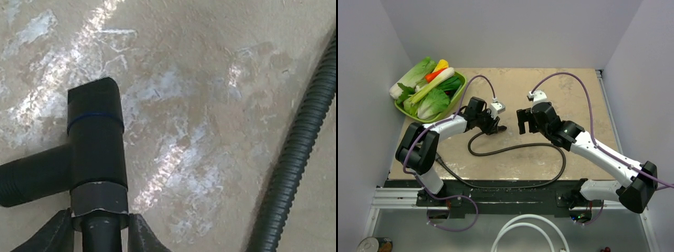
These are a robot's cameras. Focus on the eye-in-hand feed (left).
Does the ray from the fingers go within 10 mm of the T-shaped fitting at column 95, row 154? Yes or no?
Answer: No.
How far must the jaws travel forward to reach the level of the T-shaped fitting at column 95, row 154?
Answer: 0.7 in.
